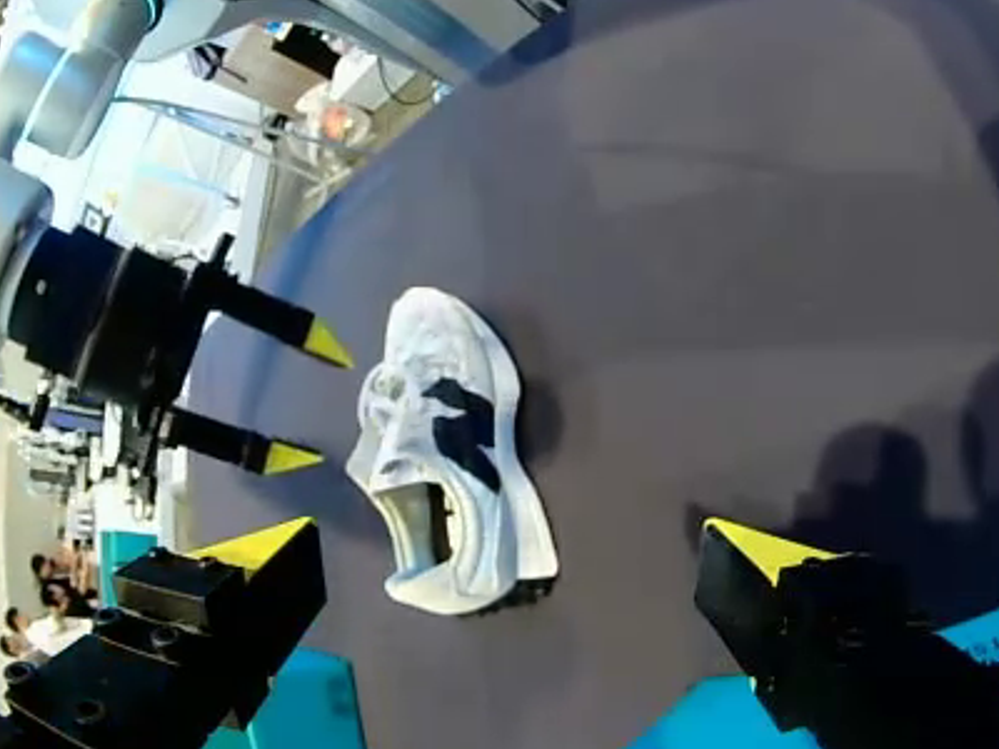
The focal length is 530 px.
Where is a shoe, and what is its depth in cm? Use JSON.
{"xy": [435, 465], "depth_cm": 35.5}
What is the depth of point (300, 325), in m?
0.282
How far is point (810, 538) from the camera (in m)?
0.264
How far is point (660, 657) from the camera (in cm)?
30.2
